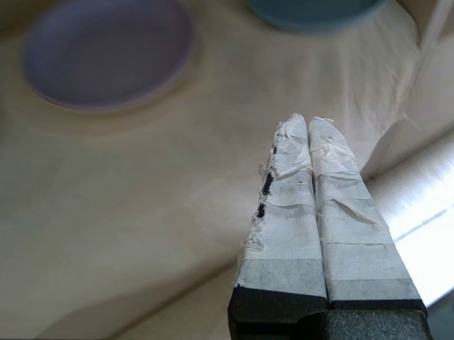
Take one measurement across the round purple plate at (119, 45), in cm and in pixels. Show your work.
True size ≈ 19.4 cm
Edge pixels: (23, 58), (193, 36)
Size in the image = √((193 - 23)² + (58 - 36)²) = 171 px
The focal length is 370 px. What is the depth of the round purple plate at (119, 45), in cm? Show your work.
Distance from the camera = focal length × true size / size in the image = 370 × 19.4 / 171 = 42.0 cm
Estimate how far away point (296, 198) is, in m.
0.10
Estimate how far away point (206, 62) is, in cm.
44.8
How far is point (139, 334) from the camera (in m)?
0.70
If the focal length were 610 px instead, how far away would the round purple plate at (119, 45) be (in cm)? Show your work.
Distance from the camera = focal length × true size / size in the image = 610 × 19.4 / 171 = 69.2 cm
